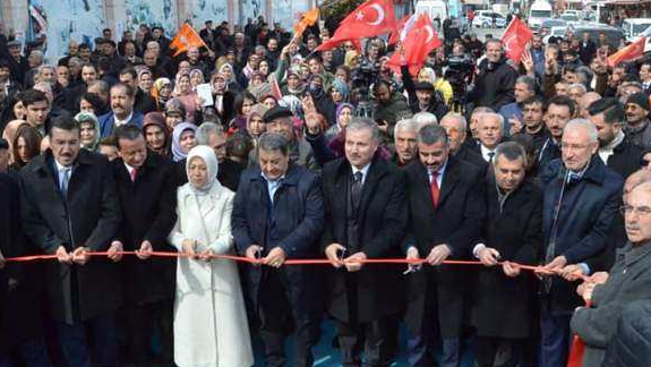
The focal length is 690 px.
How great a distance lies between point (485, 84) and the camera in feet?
30.0

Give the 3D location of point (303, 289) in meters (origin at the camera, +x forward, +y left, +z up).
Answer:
(4.79, 0.15, -0.73)

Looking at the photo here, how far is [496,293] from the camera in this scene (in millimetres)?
4554

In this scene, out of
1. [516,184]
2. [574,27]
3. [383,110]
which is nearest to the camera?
[516,184]

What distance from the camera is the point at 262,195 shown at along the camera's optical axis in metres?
4.63

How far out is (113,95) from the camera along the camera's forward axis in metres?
6.76

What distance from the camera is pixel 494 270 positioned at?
4.55m

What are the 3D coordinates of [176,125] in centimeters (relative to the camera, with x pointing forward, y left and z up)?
(644, 137, 54)

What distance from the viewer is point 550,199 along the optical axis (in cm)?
436

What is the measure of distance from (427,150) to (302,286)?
1.27 m

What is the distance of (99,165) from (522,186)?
110 inches

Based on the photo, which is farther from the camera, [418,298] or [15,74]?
[15,74]

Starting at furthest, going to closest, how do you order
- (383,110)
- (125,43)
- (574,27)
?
1. (574,27)
2. (125,43)
3. (383,110)

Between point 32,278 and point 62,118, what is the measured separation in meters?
1.09

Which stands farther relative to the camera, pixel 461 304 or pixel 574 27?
pixel 574 27

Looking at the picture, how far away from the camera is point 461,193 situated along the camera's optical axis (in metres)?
4.49

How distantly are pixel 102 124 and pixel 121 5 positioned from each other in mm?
13306

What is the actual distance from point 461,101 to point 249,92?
117 inches

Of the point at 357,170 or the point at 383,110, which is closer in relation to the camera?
the point at 357,170

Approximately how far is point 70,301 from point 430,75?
22.8 ft

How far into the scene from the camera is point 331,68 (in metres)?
14.1

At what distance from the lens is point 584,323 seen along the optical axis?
3204 mm

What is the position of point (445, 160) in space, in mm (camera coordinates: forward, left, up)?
(4563, -793, 153)
